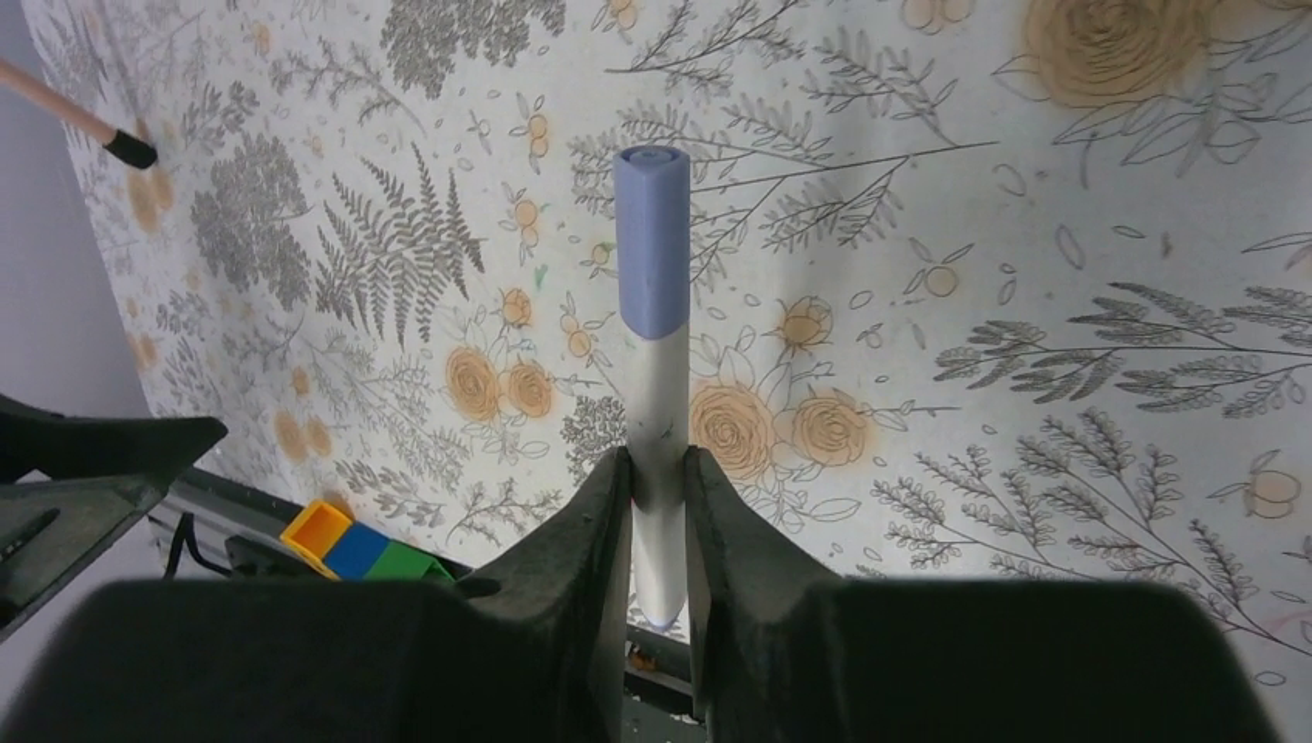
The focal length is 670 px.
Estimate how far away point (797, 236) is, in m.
0.226
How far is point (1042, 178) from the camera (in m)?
0.182
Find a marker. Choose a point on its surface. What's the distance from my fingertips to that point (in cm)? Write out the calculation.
Where the fingertips would meet: pixel (658, 461), depth ≈ 14.9 cm
Marker: pixel (653, 169), depth ≈ 10.0 cm
Ahead = object depth - fingertip depth = 10.0 - 14.9 = -4.9 cm
Right of the fingertips ≈ 0.0 cm
Down from the fingertips ≈ -5.0 cm
Straight-line distance = √(ahead² + right² + down²) = √((-4.9)² + 0.0² + (-5.0)²) = 7.0 cm
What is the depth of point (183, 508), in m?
0.614
